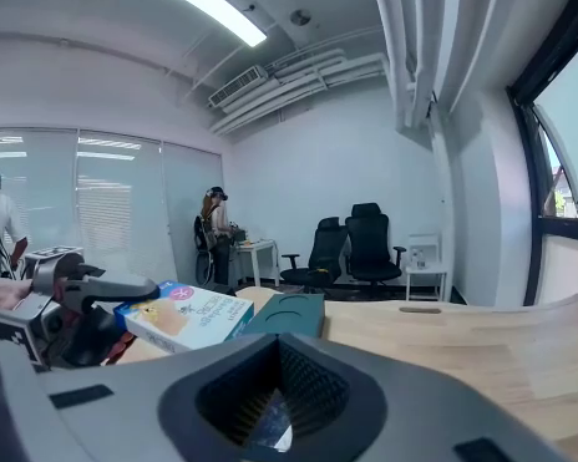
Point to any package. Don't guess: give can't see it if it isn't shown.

column 186, row 314

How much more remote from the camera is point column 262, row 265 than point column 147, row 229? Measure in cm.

About 107cm.

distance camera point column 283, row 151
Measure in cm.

About 286cm.

